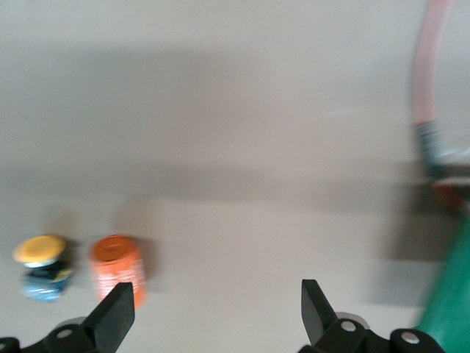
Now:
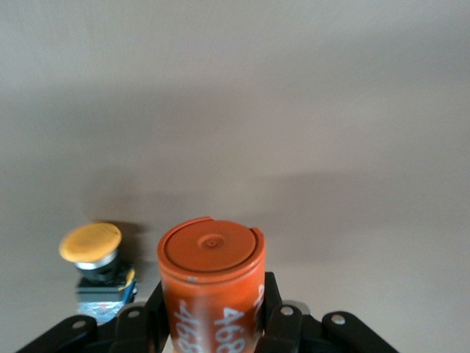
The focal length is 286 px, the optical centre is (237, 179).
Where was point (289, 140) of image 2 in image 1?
[175, 211]
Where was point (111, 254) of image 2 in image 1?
[55, 258]
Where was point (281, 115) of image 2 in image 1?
[169, 196]
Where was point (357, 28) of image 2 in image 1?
[215, 159]
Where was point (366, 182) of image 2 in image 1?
[225, 244]
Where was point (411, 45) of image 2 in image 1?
[248, 174]
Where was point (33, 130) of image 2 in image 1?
[12, 175]
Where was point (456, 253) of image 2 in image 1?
[287, 298]
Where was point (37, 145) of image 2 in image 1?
[14, 183]
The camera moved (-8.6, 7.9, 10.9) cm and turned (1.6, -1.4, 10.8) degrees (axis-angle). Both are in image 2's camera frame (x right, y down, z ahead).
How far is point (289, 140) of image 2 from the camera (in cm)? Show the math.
In image 1: (175, 211)
Lens distortion: small
With the camera's turn undone = (175, 211) rotated by (-1.6, 1.4, -10.8) degrees = (190, 229)
Shift in x = 190 - 289 = -99 px
Pixels from centre = 190 - 237 = -47 px
Depth = (focal length * move right - pixels from centre * move ahead) / shift = (286 * (-8.6) - (-47) * 10.9) / (-99) = (-2459.6 - (-512.3)) / (-99) = -1947.3 / (-99) = 19.7 cm
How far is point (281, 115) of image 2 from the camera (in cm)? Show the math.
In image 1: (169, 196)
Lens distortion: small
With the camera's turn undone = (169, 196) rotated by (-1.6, 1.4, -10.8) degrees = (181, 216)
Shift in y = 216 - 115 = 101 px
Pixels from centre = 216 - 179 = 37 px
Depth = (focal length * move down - pixels from centre * move ahead) / shift = (286 * 7.9 - 37 * 10.9) / 101 = (2259.4 - 403.3) / 101 = 1856.1 / 101 = 18.4 cm
